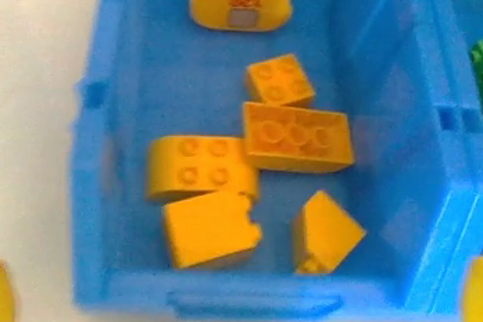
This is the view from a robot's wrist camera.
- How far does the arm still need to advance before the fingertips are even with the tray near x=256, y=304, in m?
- 0.101 meters.
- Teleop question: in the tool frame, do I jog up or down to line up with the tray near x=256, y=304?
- Down.
